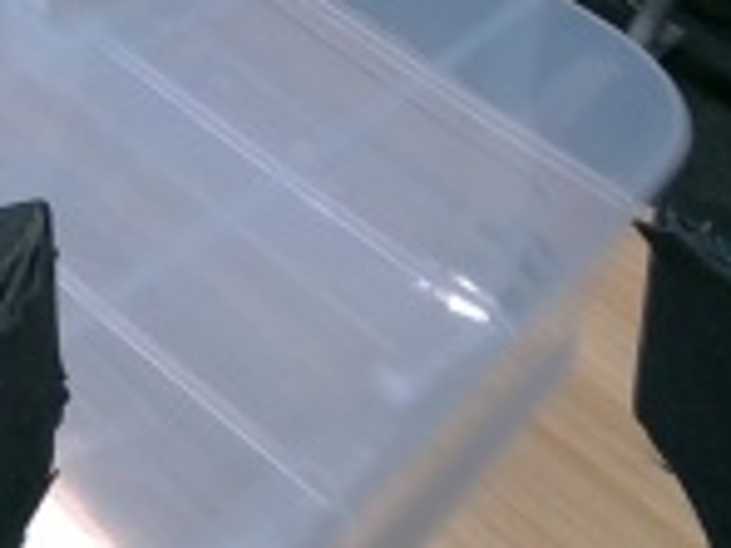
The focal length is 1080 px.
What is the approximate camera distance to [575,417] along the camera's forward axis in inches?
15.55

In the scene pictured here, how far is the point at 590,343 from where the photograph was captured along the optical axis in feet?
1.382

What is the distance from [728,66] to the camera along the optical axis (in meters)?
1.855

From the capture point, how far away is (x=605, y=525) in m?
0.368

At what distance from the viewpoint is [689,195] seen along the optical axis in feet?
5.236

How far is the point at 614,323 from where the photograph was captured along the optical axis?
1.416 feet
